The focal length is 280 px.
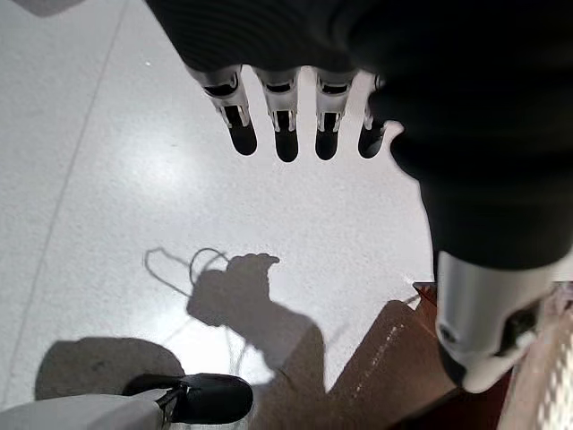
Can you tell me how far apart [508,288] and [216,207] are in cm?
52.4

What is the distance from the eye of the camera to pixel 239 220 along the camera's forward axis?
1.803 ft

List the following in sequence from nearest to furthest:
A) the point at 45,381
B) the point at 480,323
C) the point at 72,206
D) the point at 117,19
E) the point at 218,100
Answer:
the point at 480,323, the point at 218,100, the point at 45,381, the point at 72,206, the point at 117,19

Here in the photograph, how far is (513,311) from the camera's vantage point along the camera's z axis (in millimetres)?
69

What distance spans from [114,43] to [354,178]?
60.1 centimetres

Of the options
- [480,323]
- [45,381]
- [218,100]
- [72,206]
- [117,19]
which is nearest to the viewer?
[480,323]

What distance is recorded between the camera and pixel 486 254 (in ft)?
0.20

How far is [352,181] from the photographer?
653 millimetres

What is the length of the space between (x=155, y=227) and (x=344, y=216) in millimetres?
379

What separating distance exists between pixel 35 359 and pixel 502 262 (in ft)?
1.86

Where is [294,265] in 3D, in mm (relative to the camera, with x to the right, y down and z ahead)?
(3, 68, 551)

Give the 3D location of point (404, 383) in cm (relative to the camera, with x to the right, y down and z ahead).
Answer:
(21.1, 28.8, 53.1)

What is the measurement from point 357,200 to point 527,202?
60.1 cm

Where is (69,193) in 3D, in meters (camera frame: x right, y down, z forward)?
(-0.385, -0.066, 0.486)

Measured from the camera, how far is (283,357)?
49.5 cm

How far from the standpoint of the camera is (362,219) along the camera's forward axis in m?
0.63

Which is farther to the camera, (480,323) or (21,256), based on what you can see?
(21,256)

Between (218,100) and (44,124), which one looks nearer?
(218,100)

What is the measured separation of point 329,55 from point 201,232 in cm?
48.1

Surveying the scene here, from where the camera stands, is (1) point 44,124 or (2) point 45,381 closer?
(2) point 45,381

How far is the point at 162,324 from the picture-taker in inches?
18.15

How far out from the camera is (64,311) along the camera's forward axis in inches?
16.92

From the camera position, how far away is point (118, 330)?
442mm
